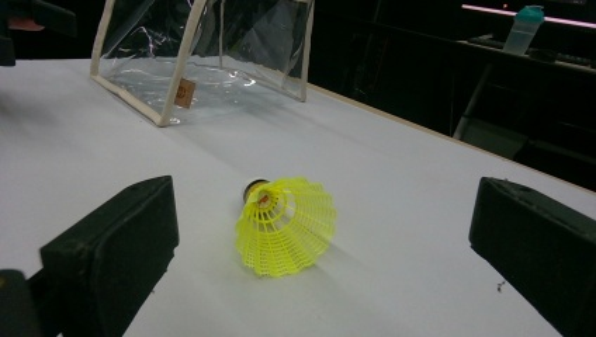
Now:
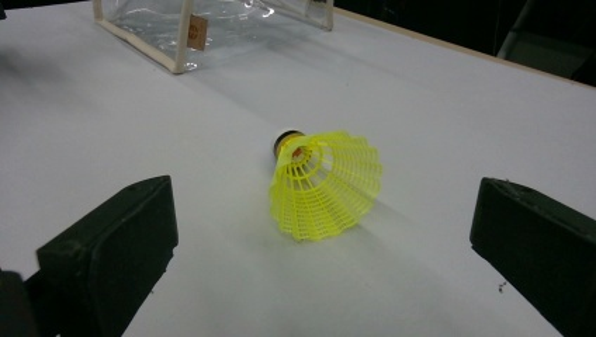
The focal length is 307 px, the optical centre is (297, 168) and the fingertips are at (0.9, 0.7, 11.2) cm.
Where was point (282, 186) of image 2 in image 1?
[249, 225]
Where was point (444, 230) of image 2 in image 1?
[393, 273]
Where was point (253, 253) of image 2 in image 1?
[217, 285]
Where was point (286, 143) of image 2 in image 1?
[255, 189]
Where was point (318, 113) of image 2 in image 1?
[286, 167]
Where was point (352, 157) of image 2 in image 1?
[311, 204]
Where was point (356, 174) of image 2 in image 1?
[314, 219]
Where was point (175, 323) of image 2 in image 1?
out of view
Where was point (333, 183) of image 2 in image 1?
[295, 227]
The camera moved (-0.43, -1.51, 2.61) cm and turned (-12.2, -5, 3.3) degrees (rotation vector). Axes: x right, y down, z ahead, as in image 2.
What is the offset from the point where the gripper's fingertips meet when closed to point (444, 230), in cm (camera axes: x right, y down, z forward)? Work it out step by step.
Same point in image 1: (393, 273)
Lens distortion: small
Corrected for the turn = (393, 273) rotated by (12.2, 5, -3.3) degrees = (422, 200)
Disparity in y = 200 − 230 = -30 px
Pixels from centre = 200 − 168 = 32 px
Depth = (focal length × move down − pixels from centre × move ahead) / disparity = (307 × (-1.51) − 32 × 2.61) / (-30) = (-463.57 − 83.52) / (-30) = -547.09 / (-30) = 18.2 cm
Right of the camera ≈ 8.9 cm
Down from the camera ≈ 3.8 cm
Offset = (right, down, depth) − fingertips = (8.9, 3.8, 18.2) − (0.9, 0.7, 11.2) = (8.0, 3.1, 7.0) cm
Between the fingers? no
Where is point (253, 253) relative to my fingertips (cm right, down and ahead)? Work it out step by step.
Same point in image 1: (217, 285)
Lens distortion: small
Corrected for the turn = (217, 285) rotated by (12.2, 5, -3.3) degrees = (253, 217)
Disparity in y = 217 − 253 = -36 px
Pixels from centre = 217 − 168 = 49 px
Depth = (focal length × move down − pixels from centre × move ahead) / disparity = (307 × (-1.51) − 49 × 2.61) / (-36) = (-463.57 − 127.89) / (-36) = -591.46 / (-36) = 16.4 cm
Right of the camera = (x − centre x) × depth / focal length = (253 − 297) × 16.4 / 307 = -2.4 cm
Down from the camera = (y − centre y) × depth / focal length = (253 − 168) × 16.4 / 307 = 4.5 cm
Offset = (right, down, depth) − fingertips = (-2.4, 4.5, 16.4) − (0.9, 0.7, 11.2) = (-3.3, 3.8, 5.2) cm
Between the fingers? no
